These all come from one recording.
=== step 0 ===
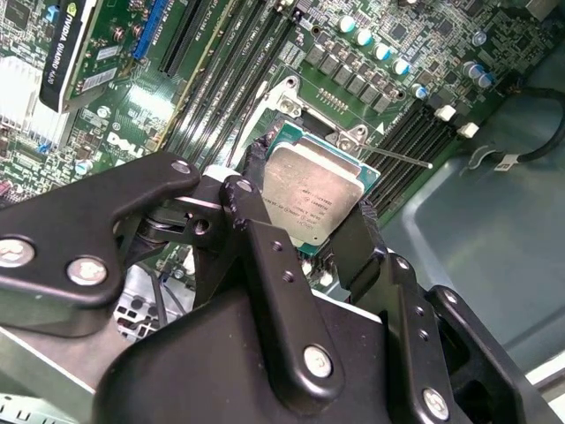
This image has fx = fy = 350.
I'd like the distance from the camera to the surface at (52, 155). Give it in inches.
Around 9.6 inches.
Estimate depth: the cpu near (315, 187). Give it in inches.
Around 5.7 inches.
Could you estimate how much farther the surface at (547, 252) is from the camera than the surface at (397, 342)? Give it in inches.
Around 2.8 inches.
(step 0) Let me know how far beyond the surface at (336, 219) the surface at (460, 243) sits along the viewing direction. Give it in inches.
Around 1.9 inches.
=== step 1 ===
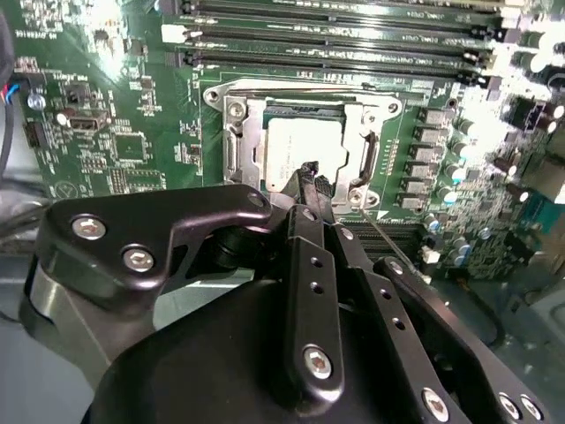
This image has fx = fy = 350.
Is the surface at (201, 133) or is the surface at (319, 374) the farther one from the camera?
The surface at (201, 133).
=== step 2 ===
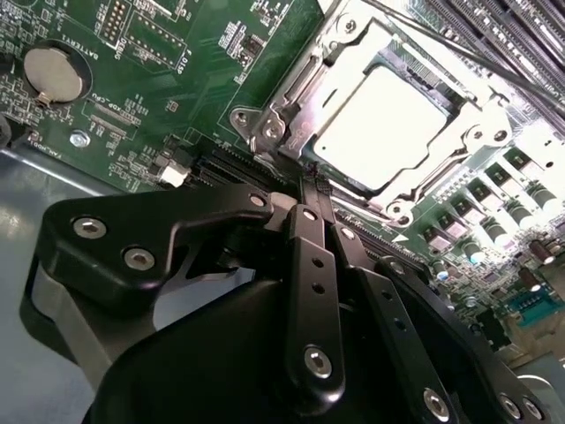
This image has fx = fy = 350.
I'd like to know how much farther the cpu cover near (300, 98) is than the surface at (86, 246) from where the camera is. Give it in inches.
Around 2.5 inches.
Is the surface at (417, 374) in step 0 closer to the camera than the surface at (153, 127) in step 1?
Yes.
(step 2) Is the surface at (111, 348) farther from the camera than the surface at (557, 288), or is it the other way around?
The surface at (557, 288).
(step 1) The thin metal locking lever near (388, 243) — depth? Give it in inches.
Around 8.9 inches.
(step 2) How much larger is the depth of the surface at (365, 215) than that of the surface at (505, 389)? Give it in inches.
Around 3.7 inches.
